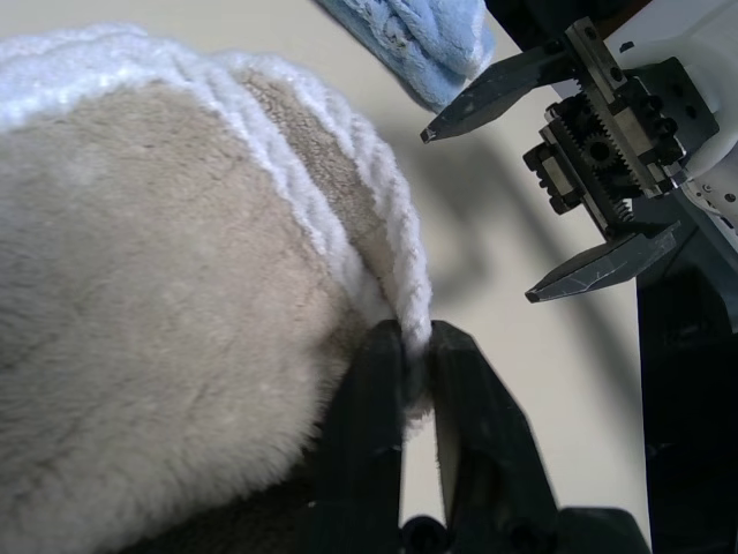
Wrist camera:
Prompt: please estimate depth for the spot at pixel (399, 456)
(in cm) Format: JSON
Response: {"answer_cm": 9.6}

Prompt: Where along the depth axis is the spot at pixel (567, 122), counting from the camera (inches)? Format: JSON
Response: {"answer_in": 8.4}

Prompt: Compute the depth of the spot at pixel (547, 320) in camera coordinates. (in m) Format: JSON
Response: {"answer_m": 0.326}

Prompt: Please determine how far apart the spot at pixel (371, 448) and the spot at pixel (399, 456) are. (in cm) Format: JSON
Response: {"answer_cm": 0.6}

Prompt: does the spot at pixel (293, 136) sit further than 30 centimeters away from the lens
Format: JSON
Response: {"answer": false}

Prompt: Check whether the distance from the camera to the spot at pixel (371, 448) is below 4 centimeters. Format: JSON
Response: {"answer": false}

